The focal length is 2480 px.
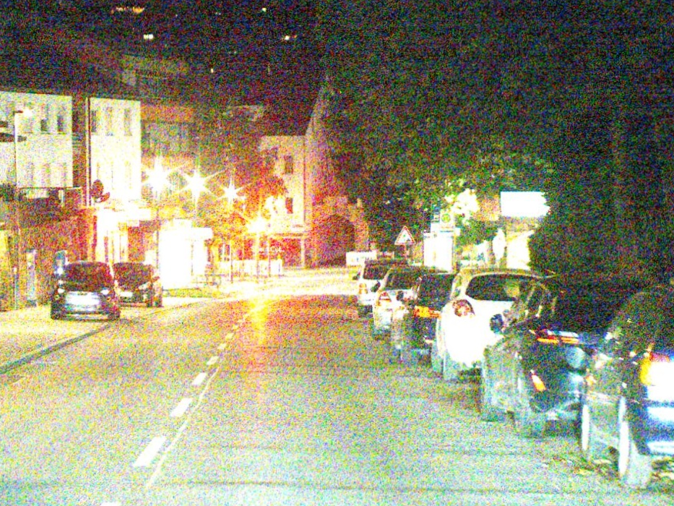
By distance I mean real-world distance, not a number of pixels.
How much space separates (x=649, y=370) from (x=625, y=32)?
16.9 m

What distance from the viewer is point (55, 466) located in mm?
18377

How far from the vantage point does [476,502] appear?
15607mm

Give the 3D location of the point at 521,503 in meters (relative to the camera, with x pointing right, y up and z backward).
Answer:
(1.15, -1.56, -15.46)

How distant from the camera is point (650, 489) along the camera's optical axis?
1678 centimetres

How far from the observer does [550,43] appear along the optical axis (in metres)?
36.8

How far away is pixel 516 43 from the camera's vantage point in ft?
120

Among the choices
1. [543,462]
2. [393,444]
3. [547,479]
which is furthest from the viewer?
[393,444]

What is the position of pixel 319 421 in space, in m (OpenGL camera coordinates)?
(-0.16, -1.57, -23.22)

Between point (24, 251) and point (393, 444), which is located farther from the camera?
point (24, 251)

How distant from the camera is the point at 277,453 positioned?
1909 cm

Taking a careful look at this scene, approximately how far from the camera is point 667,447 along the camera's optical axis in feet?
55.3

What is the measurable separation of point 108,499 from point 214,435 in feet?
18.1

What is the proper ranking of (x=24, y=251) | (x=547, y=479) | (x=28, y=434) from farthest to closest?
1. (x=24, y=251)
2. (x=28, y=434)
3. (x=547, y=479)

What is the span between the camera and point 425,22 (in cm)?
4207

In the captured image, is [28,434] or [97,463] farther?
[28,434]

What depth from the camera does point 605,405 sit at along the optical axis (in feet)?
64.5

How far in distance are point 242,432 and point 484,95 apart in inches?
814

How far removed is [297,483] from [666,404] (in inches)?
100

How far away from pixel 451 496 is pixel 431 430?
6.29 meters

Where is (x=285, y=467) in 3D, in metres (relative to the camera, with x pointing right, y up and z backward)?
(-0.38, -1.56, -18.12)

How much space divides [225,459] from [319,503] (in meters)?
3.55

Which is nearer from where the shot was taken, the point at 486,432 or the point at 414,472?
the point at 414,472
